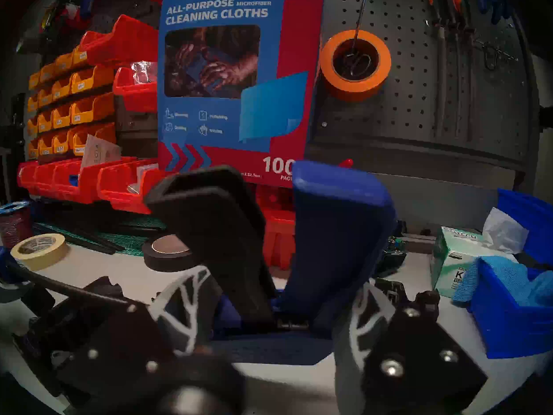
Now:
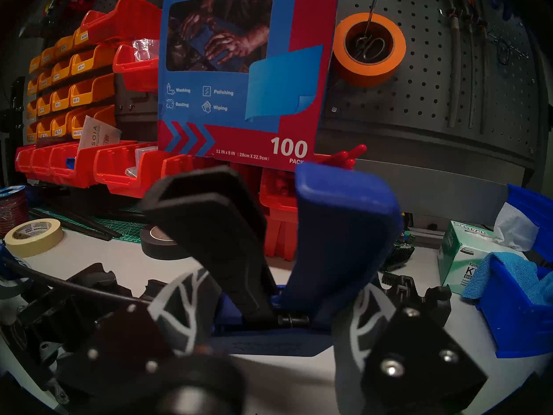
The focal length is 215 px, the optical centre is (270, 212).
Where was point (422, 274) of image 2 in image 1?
[413, 279]
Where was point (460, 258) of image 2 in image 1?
[449, 263]
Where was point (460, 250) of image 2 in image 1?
[449, 256]
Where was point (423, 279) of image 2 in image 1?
[414, 283]
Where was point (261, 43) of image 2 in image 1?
[251, 71]
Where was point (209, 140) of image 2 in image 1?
[206, 160]
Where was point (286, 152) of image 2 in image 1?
[277, 170]
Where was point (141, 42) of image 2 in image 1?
[139, 64]
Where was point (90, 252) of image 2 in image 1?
[95, 265]
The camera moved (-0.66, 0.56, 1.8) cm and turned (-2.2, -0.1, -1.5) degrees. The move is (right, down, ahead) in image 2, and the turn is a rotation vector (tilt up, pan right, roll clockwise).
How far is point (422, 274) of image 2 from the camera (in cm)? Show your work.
Same point in image 1: (413, 279)
Lens distortion: too large to triangulate
Estimated depth ≈ 31.8 cm
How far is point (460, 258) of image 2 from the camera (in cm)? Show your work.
Same point in image 1: (449, 263)
Lens distortion: too large to triangulate
Estimated depth ≈ 26.0 cm
